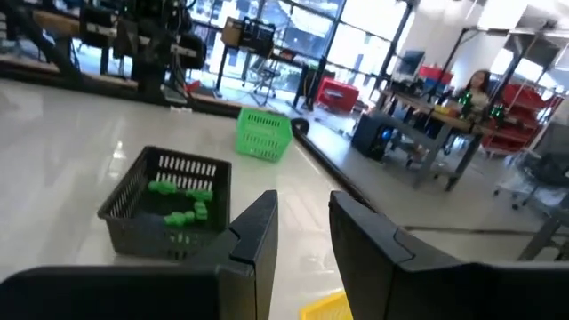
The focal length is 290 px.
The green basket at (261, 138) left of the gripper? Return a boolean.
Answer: true
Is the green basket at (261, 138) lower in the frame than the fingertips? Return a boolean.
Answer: false
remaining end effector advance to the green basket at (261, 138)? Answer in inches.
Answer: 17.1 inches
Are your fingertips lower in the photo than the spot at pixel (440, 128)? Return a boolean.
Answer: true
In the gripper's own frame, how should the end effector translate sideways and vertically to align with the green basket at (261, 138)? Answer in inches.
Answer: left 2.0 inches, then down 4.1 inches
